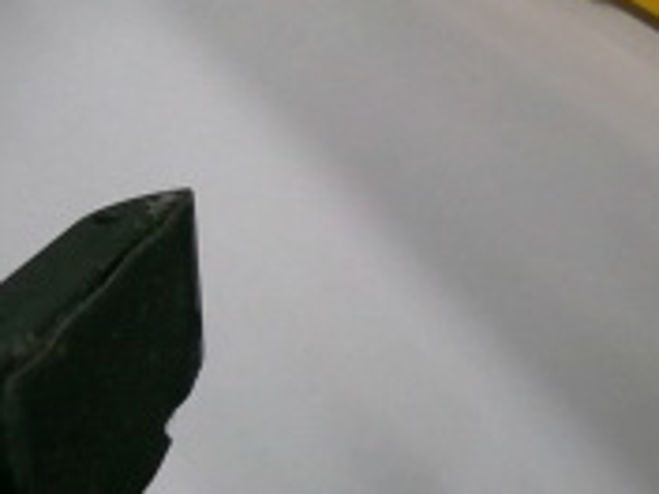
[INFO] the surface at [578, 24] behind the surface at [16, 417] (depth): 19.9 centimetres
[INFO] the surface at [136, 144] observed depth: 25.7 centimetres
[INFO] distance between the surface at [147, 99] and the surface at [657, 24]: 17.1 centimetres
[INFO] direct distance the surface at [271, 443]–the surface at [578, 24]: 17.1 centimetres
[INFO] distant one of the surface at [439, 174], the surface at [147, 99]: the surface at [147, 99]
